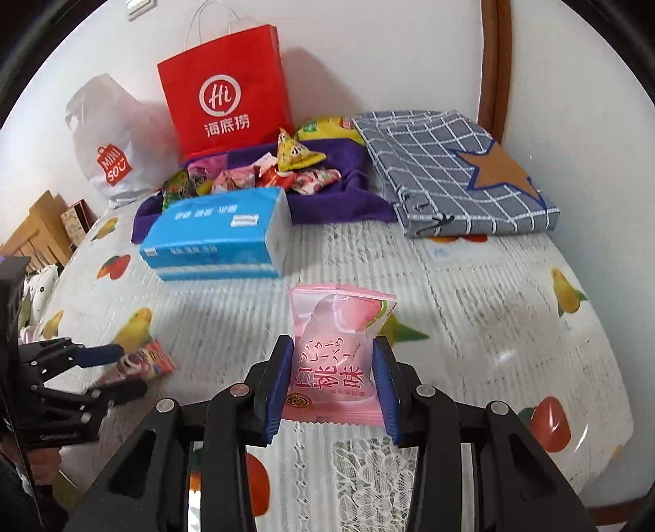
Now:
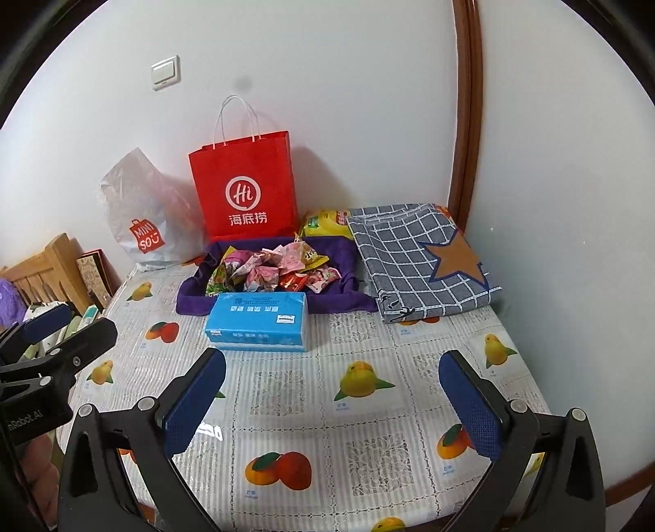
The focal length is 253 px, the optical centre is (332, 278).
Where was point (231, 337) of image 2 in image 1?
[170, 256]
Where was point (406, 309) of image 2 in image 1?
[441, 215]
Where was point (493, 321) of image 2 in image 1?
[554, 253]
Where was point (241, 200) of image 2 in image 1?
[217, 104]
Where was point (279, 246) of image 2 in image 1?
[267, 154]
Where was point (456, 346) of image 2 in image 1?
[515, 278]
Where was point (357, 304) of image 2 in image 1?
[367, 209]
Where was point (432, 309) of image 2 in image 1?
[479, 221]
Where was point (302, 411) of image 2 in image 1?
hidden
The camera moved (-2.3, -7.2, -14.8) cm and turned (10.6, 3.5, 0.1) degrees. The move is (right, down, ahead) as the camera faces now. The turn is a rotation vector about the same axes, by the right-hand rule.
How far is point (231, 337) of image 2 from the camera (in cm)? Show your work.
In image 1: (170, 256)
Lens distortion: too large to triangulate
Estimated depth: about 35.4 cm
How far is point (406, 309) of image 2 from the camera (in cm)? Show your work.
In image 1: (441, 215)
Lens distortion: too large to triangulate
Estimated depth: about 40.5 cm
